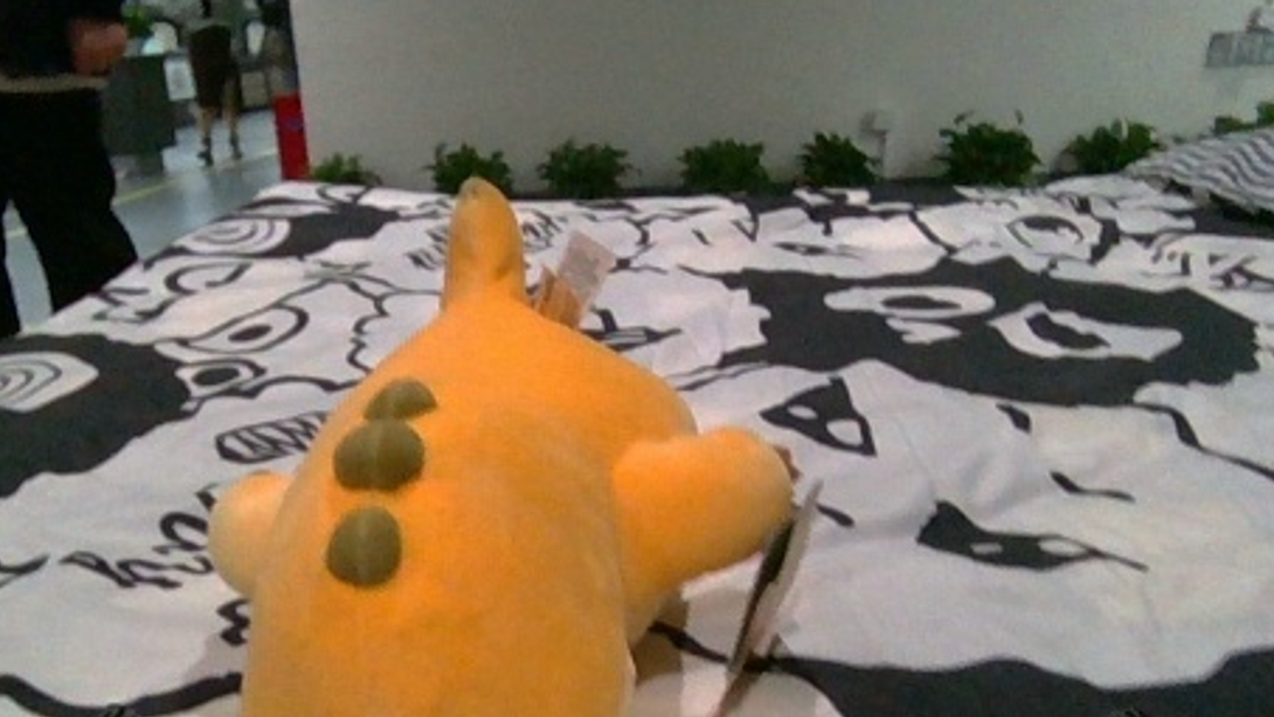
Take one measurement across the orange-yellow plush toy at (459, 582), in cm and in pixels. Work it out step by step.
True span ≈ 10.2 cm
Edges: (304, 461), (625, 712)
Apparent span = sqrt((625 - 304)^2 + (712 - 461)^2) = 407 px
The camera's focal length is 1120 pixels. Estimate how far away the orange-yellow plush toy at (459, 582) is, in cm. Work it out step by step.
Distance = focal length * true span / apparent span = 1120 * 10.2 / 407 = 28.1 cm
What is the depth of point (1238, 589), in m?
0.417
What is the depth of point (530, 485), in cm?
28.3
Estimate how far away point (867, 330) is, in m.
0.767
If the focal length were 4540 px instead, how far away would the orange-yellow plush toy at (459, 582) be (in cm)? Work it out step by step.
Distance = focal length * true span / apparent span = 4540 * 10.2 / 407 = 113.8 cm
